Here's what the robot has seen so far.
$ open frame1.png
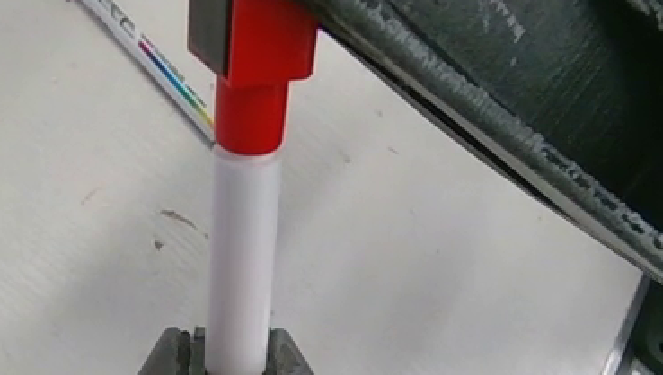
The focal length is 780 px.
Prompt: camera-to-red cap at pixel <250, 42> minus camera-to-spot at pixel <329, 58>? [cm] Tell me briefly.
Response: -32.9 centimetres.

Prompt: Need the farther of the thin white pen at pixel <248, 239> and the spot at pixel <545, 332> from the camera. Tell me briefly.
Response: The spot at pixel <545, 332>, I'd say.

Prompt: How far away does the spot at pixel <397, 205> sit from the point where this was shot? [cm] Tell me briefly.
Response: Depth: 40.5 centimetres.

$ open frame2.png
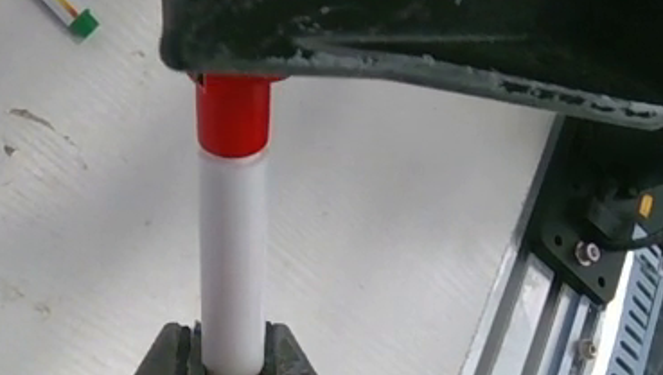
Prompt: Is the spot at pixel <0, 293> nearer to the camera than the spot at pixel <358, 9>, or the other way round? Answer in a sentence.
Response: The spot at pixel <358, 9> is closest.

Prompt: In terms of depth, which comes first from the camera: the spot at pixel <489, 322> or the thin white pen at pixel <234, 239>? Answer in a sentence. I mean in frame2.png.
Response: It looks like the thin white pen at pixel <234, 239> is nearer.

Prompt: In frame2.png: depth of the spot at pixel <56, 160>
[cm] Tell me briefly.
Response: Roughly 28.9 centimetres from the viewpoint.

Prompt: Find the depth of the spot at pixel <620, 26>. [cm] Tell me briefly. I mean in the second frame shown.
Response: 10.0 centimetres or so.

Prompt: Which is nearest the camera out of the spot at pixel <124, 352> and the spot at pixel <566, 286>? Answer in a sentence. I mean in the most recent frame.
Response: The closer one is the spot at pixel <124, 352>.

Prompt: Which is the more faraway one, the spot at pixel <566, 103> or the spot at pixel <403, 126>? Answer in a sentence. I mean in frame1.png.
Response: The spot at pixel <403, 126> is the farther one.

